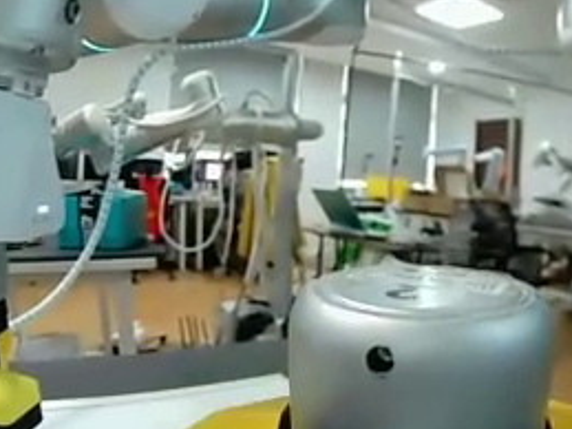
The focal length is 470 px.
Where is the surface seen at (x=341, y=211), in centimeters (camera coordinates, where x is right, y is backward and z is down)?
(28.1, -237.7, -1.6)

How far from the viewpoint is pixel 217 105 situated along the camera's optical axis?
1.341 meters

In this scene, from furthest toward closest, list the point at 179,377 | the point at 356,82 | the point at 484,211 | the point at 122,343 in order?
the point at 356,82 → the point at 484,211 → the point at 122,343 → the point at 179,377

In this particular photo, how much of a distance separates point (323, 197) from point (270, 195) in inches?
15.10

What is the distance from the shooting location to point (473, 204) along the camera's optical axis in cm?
313.6

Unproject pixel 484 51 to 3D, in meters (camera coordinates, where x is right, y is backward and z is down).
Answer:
(1.916, -4.177, -1.652)

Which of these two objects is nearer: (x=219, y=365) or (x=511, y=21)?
(x=219, y=365)

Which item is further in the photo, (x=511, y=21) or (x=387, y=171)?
(x=387, y=171)

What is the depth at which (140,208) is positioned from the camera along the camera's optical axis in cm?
146.0

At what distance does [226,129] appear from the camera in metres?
1.838

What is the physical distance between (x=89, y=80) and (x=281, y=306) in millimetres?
3560

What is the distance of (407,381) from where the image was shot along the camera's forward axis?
66 mm

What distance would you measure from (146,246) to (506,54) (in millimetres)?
4105

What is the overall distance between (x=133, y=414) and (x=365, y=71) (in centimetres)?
488.9

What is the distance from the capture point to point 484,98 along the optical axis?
4.641 meters

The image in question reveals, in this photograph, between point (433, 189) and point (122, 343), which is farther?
point (433, 189)

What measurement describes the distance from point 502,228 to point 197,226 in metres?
2.872

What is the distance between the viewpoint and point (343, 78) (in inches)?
197.94

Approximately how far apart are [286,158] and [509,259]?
5.642 feet

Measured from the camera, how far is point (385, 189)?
4835 millimetres

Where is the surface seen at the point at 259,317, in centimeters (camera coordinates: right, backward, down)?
(-13.9, -220.5, 48.3)

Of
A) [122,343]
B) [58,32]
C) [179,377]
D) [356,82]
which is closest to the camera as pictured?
[58,32]

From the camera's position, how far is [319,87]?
5040mm
